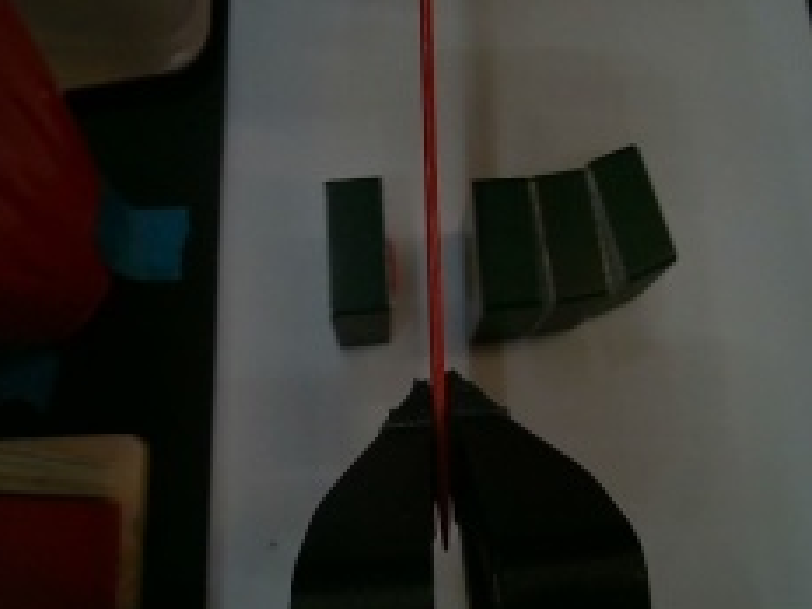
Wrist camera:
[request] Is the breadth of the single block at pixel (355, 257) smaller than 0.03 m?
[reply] Yes.
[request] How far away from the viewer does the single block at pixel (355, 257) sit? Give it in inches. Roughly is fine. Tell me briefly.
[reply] Looking through the camera, the single block at pixel (355, 257) is about 7 in away.
